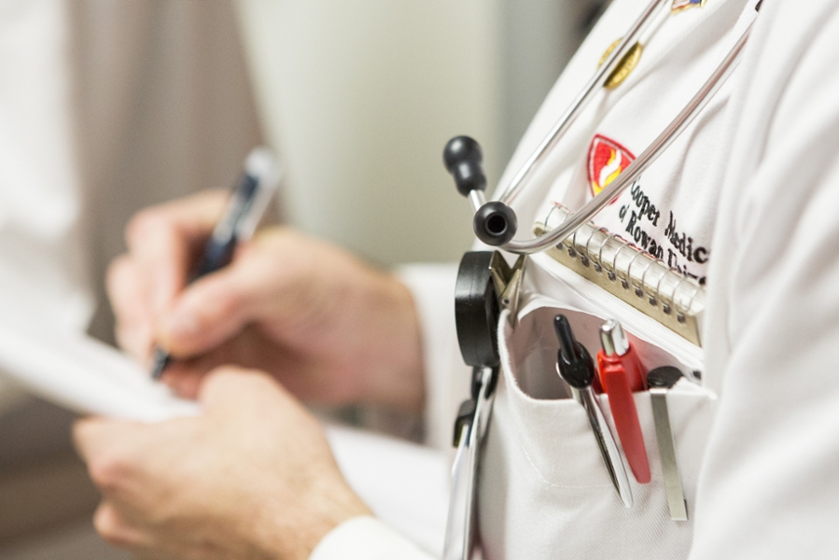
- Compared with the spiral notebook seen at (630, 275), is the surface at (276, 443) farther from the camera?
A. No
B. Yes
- B.
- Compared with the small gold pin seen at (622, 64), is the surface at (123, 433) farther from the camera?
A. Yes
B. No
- A.
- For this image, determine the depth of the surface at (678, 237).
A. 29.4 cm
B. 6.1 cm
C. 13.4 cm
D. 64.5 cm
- A.
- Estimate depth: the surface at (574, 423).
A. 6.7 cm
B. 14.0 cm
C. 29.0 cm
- C.
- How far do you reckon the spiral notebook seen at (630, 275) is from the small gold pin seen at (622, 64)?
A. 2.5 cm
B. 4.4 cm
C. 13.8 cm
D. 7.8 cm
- D.
